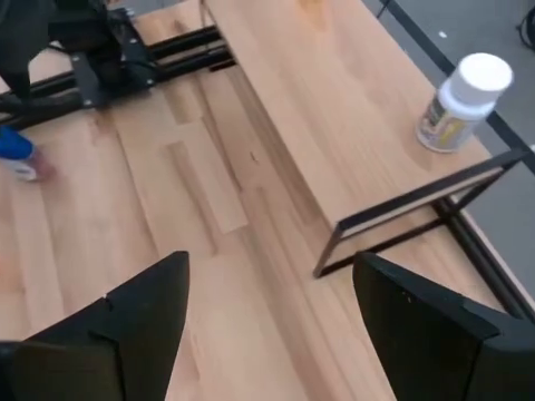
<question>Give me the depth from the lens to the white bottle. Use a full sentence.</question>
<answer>The camera sees the white bottle at a depth of 30.9cm.</answer>
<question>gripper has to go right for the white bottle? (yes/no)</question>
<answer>yes</answer>
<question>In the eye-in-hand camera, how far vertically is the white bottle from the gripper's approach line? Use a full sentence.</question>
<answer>In the end effector frame, the vertical misalignment between the approach axis and the white bottle is 4.4cm up.</answer>
